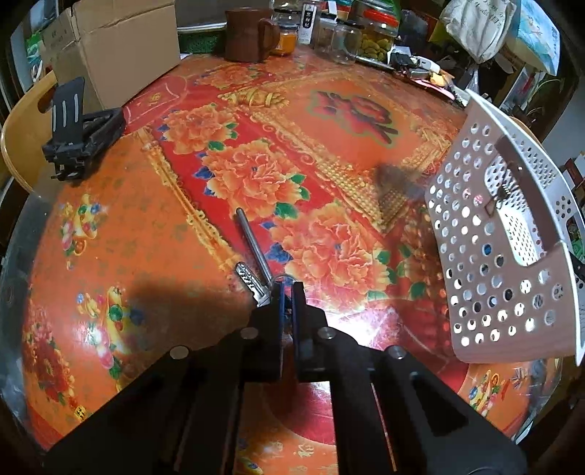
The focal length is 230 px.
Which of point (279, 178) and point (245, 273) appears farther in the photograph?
point (279, 178)

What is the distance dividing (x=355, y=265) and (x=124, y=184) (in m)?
0.227

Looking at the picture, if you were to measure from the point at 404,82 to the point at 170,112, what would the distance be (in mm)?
504

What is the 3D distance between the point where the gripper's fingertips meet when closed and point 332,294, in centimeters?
4.3

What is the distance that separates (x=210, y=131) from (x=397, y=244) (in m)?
0.222

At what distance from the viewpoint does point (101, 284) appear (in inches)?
5.25

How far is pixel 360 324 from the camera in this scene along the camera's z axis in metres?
0.145

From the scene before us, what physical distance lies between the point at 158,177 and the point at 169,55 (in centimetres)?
30.0

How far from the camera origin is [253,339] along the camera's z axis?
7.4 cm

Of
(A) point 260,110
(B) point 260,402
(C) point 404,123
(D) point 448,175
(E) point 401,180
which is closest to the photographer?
(B) point 260,402

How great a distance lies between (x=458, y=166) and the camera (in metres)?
0.138

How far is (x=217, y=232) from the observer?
168mm

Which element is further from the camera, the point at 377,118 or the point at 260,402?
the point at 377,118

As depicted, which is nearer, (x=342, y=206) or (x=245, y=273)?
(x=245, y=273)

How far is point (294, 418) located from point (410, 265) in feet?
0.497

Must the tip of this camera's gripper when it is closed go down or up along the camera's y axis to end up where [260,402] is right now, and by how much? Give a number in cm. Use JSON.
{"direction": "down", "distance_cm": 7.7}

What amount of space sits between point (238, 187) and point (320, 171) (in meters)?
0.079

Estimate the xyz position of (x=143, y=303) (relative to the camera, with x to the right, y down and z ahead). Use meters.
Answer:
(-0.103, 0.053, 0.134)

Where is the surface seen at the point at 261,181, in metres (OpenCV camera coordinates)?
(-0.020, -0.043, 0.196)

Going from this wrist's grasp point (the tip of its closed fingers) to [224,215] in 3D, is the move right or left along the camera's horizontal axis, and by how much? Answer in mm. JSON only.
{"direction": "left", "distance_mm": 48}

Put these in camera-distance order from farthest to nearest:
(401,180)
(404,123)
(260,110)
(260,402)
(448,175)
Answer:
(404,123), (260,110), (401,180), (448,175), (260,402)

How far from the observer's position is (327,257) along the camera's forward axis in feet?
0.552

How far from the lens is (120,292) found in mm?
133

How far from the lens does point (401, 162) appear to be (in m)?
0.235

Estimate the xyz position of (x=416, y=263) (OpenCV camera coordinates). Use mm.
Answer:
(117, 29, 174)

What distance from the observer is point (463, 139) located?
0.127 meters

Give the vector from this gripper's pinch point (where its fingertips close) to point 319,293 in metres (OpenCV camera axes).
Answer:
(0.024, 0.010, 0.024)
